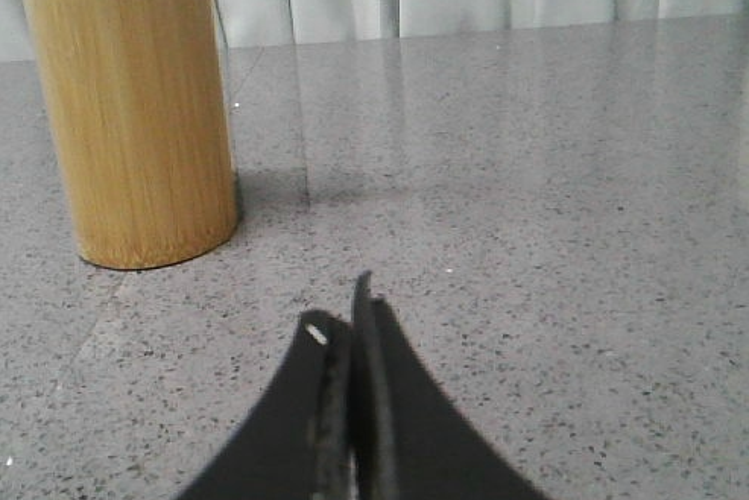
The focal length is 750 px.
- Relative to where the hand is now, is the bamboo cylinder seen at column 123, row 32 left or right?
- Going by the photo, left.
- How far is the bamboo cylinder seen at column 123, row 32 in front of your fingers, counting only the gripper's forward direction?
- Around 212 millimeters to go.
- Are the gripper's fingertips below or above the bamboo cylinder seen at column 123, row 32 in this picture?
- The gripper's fingertips appear below the bamboo cylinder seen at column 123, row 32 in the picture.
